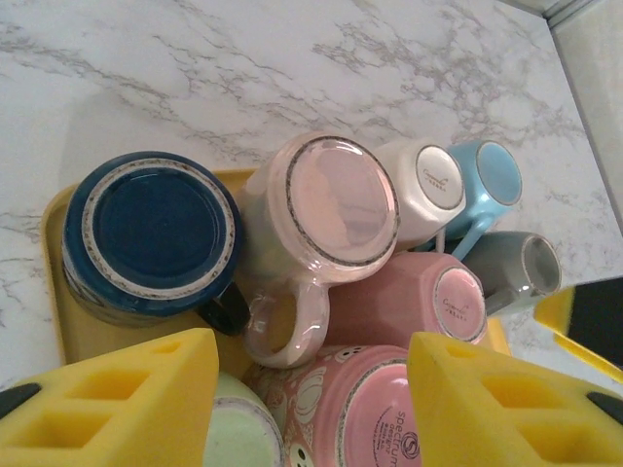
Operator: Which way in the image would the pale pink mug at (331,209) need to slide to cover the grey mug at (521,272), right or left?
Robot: right
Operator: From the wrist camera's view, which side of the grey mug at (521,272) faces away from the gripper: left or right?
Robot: right
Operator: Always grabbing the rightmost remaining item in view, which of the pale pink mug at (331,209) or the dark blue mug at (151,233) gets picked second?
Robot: the dark blue mug
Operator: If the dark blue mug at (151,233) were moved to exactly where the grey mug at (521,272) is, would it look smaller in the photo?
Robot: yes
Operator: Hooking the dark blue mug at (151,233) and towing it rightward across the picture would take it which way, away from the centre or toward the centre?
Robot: toward the centre
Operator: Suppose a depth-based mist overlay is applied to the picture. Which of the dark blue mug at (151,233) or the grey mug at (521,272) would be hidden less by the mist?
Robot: the dark blue mug
